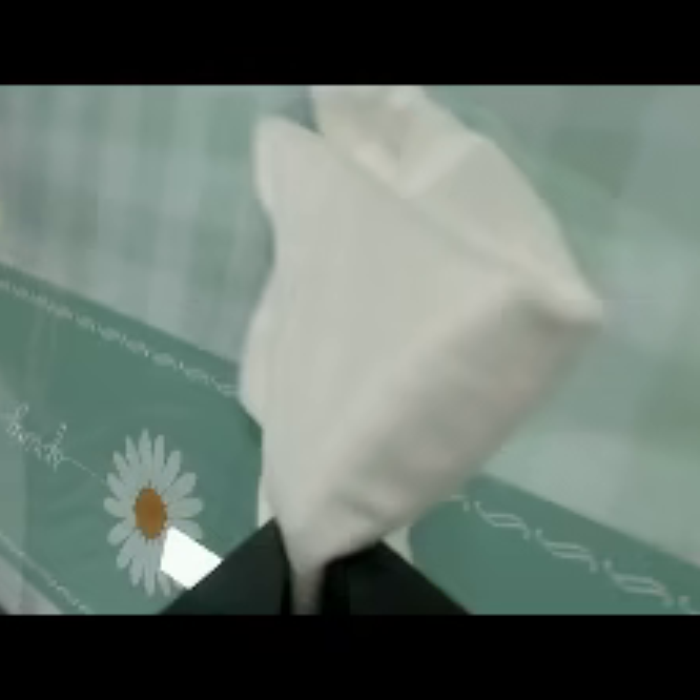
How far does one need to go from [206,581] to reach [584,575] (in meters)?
0.25

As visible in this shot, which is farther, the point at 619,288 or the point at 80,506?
the point at 80,506

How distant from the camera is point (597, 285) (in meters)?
0.33

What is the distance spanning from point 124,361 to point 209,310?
0.365ft

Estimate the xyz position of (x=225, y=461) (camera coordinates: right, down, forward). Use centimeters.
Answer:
(-8.7, 7.8, 49.6)

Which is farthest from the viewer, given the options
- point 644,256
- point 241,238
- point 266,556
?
point 241,238

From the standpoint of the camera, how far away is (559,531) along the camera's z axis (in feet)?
1.14

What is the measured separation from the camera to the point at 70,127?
59.1cm

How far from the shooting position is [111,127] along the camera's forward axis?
1.823 ft

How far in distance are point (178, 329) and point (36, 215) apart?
0.22 metres

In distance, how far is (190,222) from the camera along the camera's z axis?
1.642 ft

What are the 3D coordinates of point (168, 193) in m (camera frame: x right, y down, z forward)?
(-0.129, -0.111, 0.514)

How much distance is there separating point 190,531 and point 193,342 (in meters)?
0.14

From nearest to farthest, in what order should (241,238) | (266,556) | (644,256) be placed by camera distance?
(266,556)
(644,256)
(241,238)

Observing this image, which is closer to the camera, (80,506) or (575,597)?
(575,597)

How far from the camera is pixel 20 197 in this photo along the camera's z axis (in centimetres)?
64.8

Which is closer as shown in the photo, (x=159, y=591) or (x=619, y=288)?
(x=619, y=288)

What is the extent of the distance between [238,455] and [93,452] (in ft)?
0.59

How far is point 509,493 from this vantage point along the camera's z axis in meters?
0.36

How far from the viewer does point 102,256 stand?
1.873 feet

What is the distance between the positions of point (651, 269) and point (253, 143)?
25.6cm

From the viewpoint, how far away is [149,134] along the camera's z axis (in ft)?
1.72

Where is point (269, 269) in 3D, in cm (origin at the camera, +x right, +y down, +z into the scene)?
(-5.1, -5.1, 45.9)
